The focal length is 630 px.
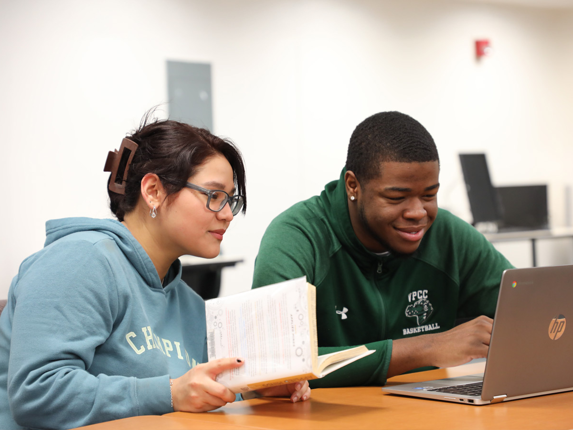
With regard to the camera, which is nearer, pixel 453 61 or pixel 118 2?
pixel 118 2

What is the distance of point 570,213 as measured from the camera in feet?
19.7

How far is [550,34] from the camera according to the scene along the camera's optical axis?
5.95m

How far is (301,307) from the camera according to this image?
3.01ft

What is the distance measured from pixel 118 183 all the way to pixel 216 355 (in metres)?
0.51

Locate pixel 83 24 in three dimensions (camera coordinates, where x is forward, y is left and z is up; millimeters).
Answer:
(3730, 1207, 1130)

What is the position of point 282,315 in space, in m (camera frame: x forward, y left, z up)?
(0.94, 0.01, -0.15)

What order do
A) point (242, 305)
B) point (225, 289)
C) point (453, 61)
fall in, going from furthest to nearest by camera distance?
point (453, 61)
point (225, 289)
point (242, 305)

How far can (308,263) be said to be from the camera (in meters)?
1.51

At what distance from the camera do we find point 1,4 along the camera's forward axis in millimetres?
3440

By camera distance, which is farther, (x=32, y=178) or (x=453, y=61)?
(x=453, y=61)

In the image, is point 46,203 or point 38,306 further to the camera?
point 46,203

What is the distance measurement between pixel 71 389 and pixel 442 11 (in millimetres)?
5068

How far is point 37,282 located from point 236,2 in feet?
11.6

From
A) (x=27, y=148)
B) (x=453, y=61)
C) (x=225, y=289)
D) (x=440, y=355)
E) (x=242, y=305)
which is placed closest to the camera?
(x=242, y=305)

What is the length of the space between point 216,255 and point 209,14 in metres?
3.15

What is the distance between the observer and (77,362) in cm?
105

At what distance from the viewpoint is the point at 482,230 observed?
15.4ft

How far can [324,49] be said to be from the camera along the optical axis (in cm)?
459

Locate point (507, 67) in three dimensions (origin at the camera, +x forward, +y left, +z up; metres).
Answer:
(5.68, -2.02, 1.34)

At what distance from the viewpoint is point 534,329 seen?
105 centimetres

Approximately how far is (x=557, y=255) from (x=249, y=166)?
3414 millimetres

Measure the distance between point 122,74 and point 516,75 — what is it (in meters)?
3.68
